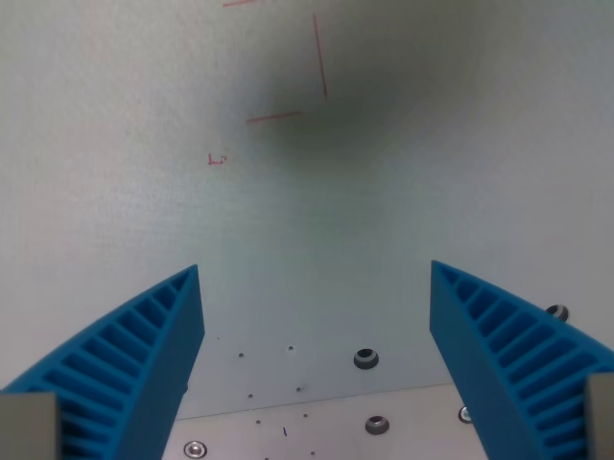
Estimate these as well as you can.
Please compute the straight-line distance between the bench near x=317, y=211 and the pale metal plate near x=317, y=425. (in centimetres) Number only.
20.5
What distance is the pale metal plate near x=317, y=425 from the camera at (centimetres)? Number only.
51.4
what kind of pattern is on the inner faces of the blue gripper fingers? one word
Ridged
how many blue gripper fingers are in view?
Two fingers
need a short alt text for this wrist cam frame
A blue two-fingered gripper is open above a mostly bare, pale work surface with a few red marks and holes.
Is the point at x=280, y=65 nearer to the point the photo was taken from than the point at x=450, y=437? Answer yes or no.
Yes.
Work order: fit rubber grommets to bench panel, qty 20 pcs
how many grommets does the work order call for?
20 pcs
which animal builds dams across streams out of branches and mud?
Beavers build dams across streams out of branches and mud.
